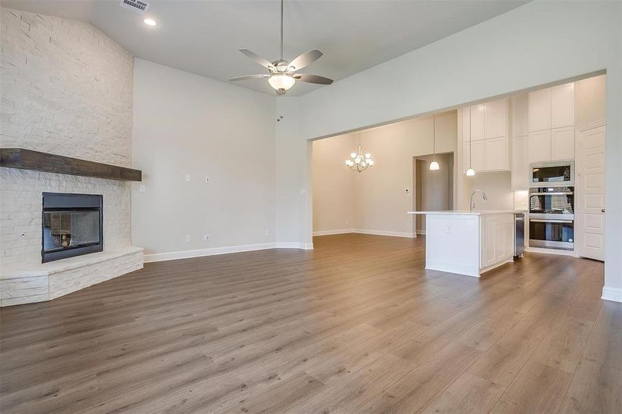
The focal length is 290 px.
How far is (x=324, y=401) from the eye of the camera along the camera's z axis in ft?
5.21

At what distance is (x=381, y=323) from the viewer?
264 cm

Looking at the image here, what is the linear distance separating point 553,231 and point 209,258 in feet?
23.9

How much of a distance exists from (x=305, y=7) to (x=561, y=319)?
456cm

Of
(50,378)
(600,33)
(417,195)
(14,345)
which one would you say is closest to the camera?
(50,378)

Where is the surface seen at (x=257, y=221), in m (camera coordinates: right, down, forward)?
(-1.28, 0.34, 6.89)

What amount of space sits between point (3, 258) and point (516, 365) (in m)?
5.02

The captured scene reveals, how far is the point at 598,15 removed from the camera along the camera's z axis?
327 centimetres

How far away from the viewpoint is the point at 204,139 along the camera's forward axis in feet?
19.9

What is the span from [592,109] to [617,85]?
301 cm

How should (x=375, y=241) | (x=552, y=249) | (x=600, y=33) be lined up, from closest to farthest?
(x=600, y=33), (x=552, y=249), (x=375, y=241)

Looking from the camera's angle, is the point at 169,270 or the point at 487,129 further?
the point at 487,129

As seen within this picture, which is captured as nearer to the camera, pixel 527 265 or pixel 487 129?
pixel 527 265

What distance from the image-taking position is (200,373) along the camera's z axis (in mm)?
1858

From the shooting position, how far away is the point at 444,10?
3898 millimetres

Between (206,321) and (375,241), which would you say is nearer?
(206,321)

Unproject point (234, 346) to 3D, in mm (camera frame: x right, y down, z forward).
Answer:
(-585, 1068, 2219)

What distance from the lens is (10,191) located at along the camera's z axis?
131 inches

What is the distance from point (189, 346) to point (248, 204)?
4.68 meters

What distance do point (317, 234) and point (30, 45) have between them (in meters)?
8.02

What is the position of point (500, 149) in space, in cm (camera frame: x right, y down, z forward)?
(449, -136, 687)

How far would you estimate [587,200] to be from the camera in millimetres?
5570

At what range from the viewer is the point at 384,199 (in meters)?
10.3
